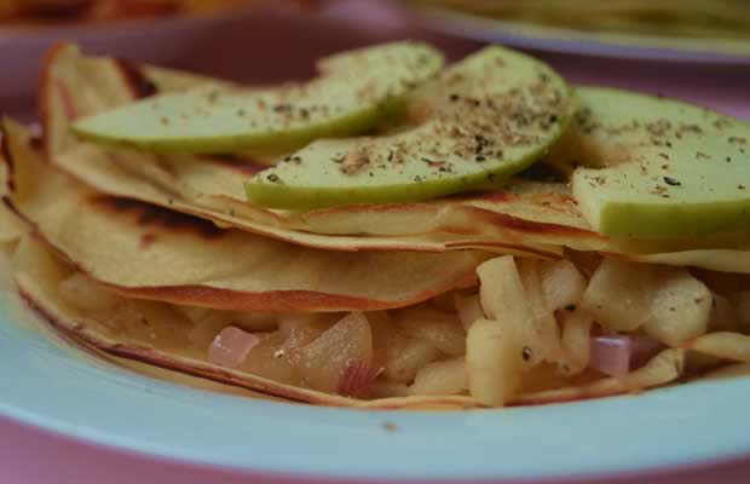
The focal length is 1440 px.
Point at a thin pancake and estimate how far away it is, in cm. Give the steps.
Pixel: (184, 359)
Opposite edges: (21, 293), (728, 353)
Size in pixels = sqrt((728 - 21)^2 + (353 - 293)^2) = 710 px
Real size ≈ 11.5 cm
Depth = focal length * real size / size in pixels = 1440 * 11.5 / 710 = 23.3 cm
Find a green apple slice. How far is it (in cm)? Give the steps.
Pixel: (272, 108)
Opposite edges: (76, 133), (439, 68)
Size in pixels = sqrt((439 - 76)^2 + (133 - 68)^2) = 369 px
Real size ≈ 7.0 cm
Depth = focal length * real size / size in pixels = 1440 * 7.0 / 369 = 27.3 cm
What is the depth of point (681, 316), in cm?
21.9
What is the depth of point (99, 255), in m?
0.256
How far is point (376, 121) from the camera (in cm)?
26.5
